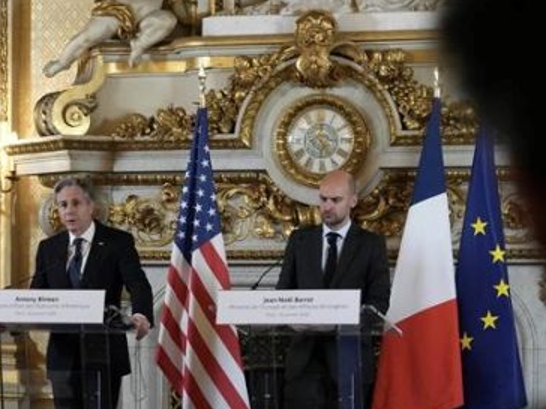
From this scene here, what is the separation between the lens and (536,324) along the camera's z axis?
16.0m

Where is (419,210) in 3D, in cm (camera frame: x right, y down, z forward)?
(60, 2, 1498)

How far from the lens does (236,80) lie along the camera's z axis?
16.4m

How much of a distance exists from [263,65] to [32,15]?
6.13ft

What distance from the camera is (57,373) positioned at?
13698mm

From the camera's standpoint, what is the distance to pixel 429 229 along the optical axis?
14.8 meters

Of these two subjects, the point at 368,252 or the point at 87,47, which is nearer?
the point at 368,252

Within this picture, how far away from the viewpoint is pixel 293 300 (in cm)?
1250

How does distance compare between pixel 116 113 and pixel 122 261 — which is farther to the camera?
pixel 116 113

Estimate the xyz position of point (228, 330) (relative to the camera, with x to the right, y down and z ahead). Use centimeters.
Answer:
(-17, 49, 1404)

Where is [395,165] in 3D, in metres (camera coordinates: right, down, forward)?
(0.54, -0.17, 16.03)

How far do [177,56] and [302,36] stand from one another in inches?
32.9

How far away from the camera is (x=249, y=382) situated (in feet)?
49.6

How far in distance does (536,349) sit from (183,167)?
5.96 ft

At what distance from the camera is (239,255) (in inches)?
642

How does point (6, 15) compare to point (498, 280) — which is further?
point (6, 15)

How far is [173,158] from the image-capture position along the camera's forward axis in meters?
16.5

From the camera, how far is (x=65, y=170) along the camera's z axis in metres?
16.4

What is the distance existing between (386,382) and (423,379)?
0.62 ft

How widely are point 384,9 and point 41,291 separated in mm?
4010

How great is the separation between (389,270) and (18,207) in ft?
10.5
